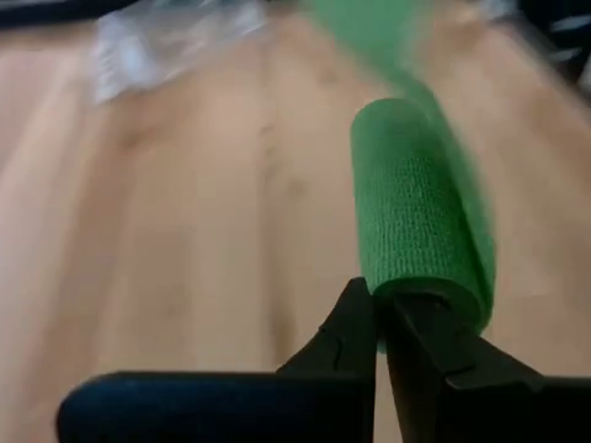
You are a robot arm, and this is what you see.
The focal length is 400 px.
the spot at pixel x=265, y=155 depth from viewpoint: 0.268 m
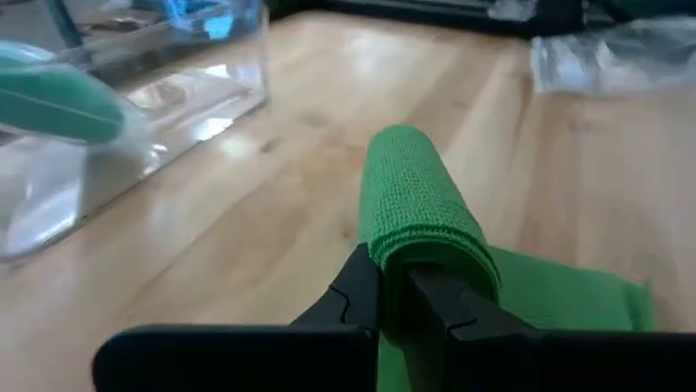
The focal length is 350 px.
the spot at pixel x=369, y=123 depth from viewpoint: 0.293 m
